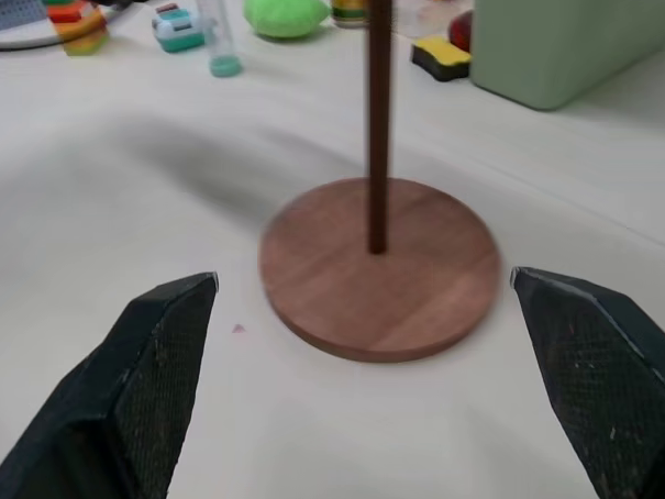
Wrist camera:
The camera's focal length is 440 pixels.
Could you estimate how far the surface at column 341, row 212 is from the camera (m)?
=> 0.284
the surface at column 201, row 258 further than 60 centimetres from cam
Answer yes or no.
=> no
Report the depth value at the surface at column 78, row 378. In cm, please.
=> 6.1
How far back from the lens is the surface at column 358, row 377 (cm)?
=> 21.7
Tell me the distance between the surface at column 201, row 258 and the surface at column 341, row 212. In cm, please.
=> 9.5
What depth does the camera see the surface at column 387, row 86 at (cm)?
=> 19.3
